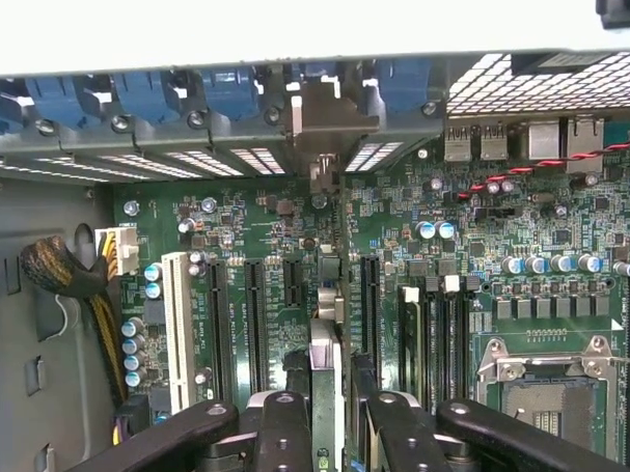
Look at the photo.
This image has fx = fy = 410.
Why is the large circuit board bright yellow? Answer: The circuit board is green, not yellow.
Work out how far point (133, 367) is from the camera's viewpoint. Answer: Around 21.6 cm.
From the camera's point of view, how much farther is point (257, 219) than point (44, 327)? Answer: Around 4.9 cm.
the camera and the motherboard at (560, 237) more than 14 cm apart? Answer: Yes.
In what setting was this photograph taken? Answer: The photograph was taken inside an open metal computer case.
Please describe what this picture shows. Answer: The picture shows a robotic gripper with dark fingers reaching over a green circuit board with expansion slots, capacitors and a processor socket, beneath a row of blue latches.
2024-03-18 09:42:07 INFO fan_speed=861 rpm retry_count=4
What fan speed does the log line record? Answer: 861 rpm
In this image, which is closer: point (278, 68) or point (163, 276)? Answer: Point (278, 68).
